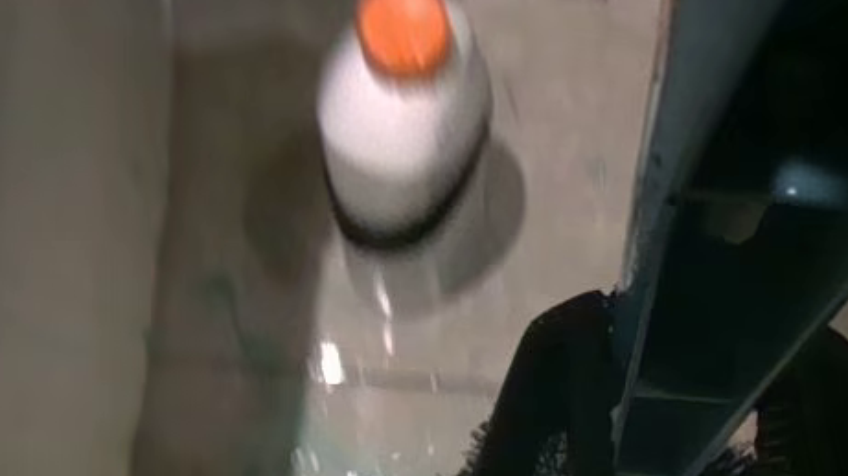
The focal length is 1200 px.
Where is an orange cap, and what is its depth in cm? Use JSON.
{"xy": [403, 13], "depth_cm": 40.2}
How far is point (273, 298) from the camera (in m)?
0.642
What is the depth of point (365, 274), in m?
0.645
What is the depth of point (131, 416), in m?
0.618
